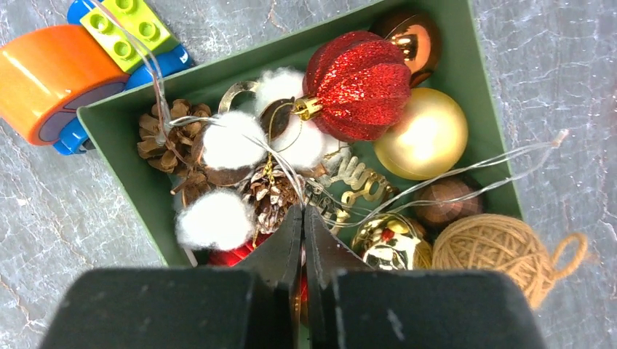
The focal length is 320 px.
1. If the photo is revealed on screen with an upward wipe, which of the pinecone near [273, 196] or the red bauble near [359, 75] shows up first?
The pinecone
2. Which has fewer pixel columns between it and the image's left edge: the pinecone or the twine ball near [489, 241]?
The pinecone
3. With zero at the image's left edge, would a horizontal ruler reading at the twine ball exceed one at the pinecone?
Yes
